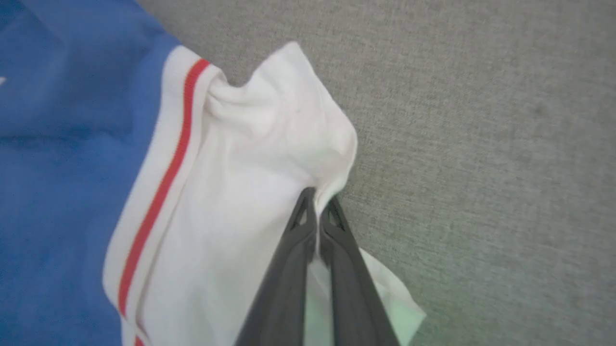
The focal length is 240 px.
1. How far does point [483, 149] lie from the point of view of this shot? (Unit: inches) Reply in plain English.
From the lens, point [483, 149] is about 3.7 inches away.
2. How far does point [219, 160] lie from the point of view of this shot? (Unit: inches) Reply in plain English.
From the lens, point [219, 160] is about 4.2 inches away.
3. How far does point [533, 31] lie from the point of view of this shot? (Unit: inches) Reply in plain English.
From the lens, point [533, 31] is about 4.0 inches away.
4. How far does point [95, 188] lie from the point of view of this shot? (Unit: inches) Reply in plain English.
From the lens, point [95, 188] is about 4.3 inches away.
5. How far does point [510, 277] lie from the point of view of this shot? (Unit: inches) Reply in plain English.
From the lens, point [510, 277] is about 3.4 inches away.
